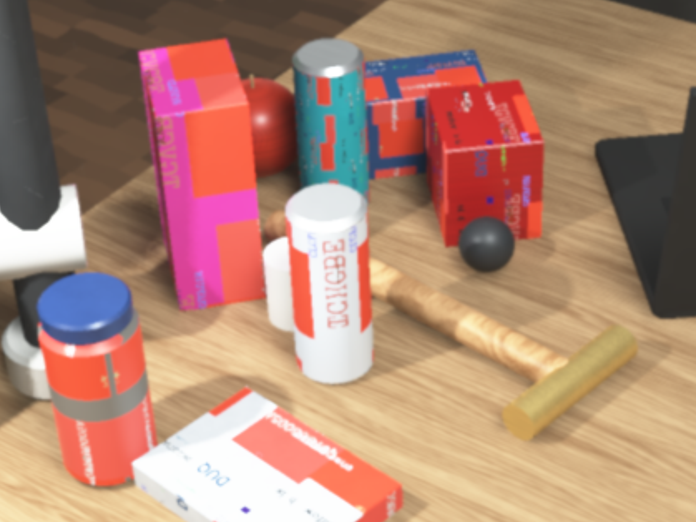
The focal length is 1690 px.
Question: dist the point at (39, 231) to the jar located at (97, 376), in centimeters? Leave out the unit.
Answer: 11.8

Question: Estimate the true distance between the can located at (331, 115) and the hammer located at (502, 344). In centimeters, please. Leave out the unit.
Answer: 22.7

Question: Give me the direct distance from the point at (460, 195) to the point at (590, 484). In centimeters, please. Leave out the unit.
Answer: 27.3

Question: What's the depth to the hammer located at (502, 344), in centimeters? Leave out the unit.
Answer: 114.4

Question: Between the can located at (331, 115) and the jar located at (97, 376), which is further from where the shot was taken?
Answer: can

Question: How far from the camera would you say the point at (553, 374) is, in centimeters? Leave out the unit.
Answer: 111.0

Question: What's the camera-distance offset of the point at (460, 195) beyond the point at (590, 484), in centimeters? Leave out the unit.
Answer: 18.5

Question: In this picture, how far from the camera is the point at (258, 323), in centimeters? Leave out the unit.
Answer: 121.0

